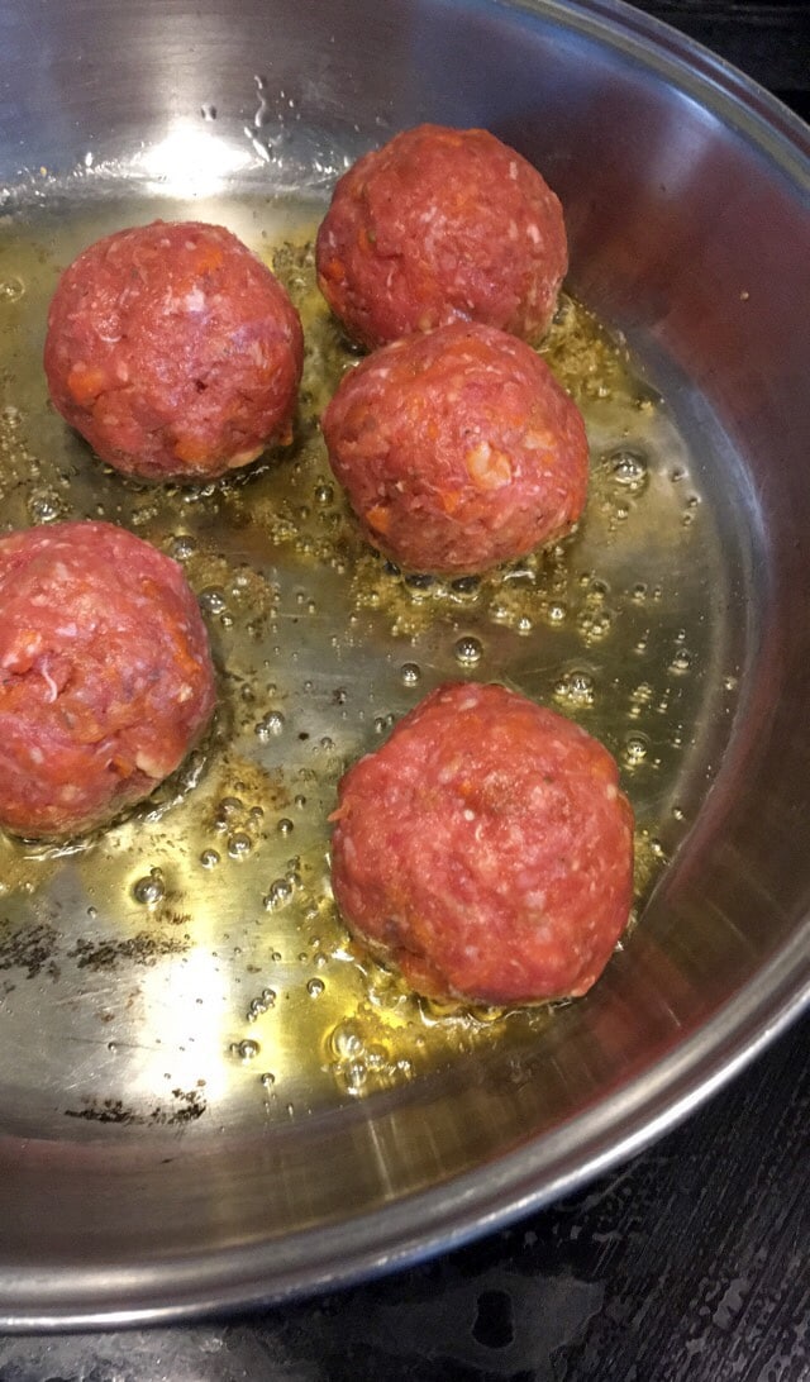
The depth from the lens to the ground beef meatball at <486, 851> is 248 mm.
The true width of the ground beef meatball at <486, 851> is 52 mm.
